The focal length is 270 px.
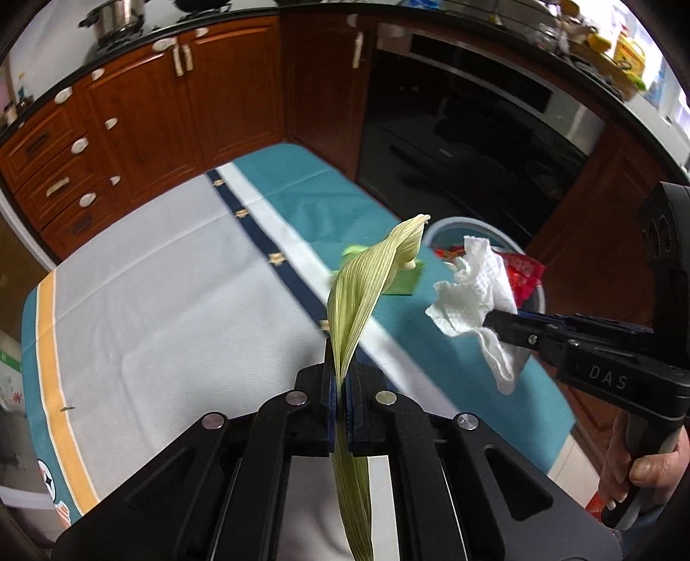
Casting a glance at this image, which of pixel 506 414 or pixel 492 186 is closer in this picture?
pixel 506 414

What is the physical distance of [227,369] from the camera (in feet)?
0.687

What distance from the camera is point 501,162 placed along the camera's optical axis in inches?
18.41

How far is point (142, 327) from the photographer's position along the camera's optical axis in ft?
0.720

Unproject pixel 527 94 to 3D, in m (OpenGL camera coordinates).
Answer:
(0.374, 0.364, -0.319)

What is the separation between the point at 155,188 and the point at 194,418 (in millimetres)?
1098

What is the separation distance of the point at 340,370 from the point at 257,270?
19.8 centimetres

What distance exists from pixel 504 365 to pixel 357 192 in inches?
10.99

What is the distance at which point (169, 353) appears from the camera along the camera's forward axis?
0.210 metres

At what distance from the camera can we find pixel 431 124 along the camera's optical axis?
56.2 centimetres

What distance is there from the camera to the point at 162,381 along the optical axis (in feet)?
0.636

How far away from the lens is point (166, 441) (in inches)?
6.44

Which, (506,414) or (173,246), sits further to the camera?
(173,246)

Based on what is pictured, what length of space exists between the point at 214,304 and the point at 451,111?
628 millimetres

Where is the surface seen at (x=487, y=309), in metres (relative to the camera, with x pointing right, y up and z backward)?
(0.097, -0.019, -0.150)

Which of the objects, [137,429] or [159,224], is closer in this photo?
[137,429]

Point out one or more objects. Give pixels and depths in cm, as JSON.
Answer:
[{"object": "desk", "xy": [164, 292], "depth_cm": 24.4}, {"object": "small green packet", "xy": [405, 280], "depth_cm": 24.3}]

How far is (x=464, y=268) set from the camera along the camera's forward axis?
15.9 cm
